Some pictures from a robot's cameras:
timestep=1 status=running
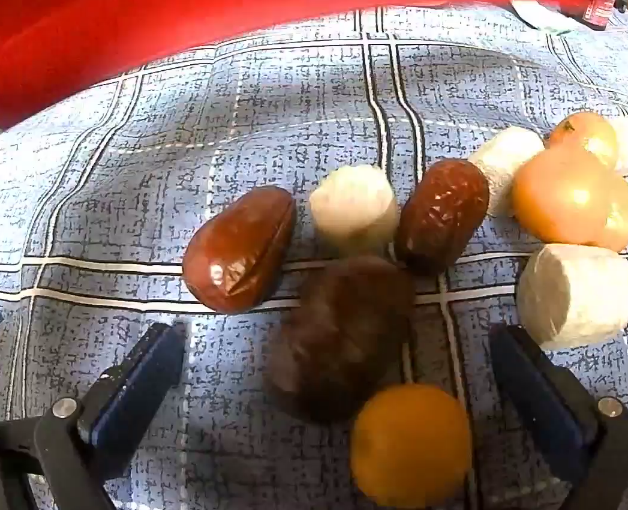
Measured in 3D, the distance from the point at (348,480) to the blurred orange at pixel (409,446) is 0.03 m.
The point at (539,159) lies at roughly 0.10 m from the camera.
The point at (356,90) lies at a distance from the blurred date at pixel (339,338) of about 0.14 m.
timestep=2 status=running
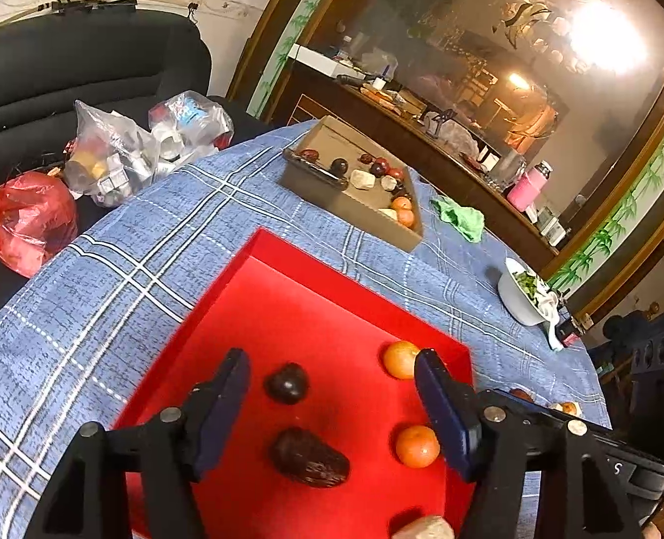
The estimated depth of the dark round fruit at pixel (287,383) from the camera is 0.18 m.
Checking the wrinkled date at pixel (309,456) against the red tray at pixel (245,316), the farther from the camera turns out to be the red tray.
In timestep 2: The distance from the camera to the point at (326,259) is 0.31 m.
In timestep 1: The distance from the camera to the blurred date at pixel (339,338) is 0.09 m.
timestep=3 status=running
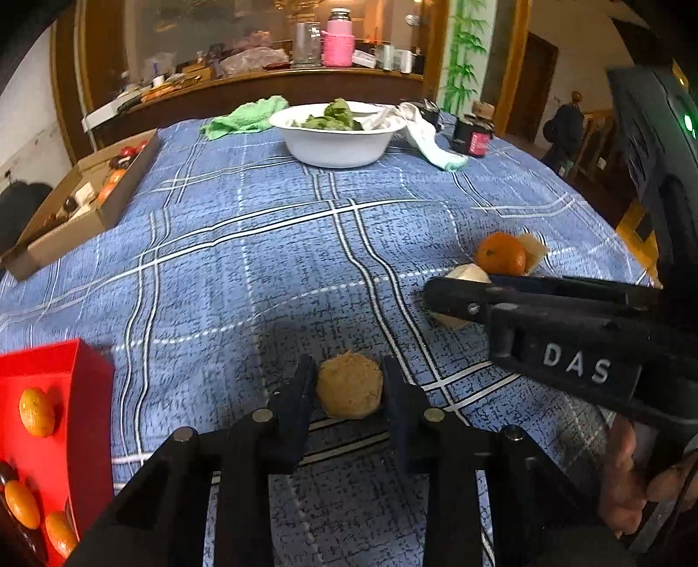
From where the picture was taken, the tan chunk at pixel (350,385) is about 0.11 m away.
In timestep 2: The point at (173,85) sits 0.82 m from the camera.
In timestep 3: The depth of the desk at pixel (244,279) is 0.16 m.
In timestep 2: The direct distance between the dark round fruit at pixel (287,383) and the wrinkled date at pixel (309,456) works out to 0.05 m.
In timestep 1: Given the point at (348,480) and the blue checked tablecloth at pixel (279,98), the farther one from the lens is the blue checked tablecloth at pixel (279,98).
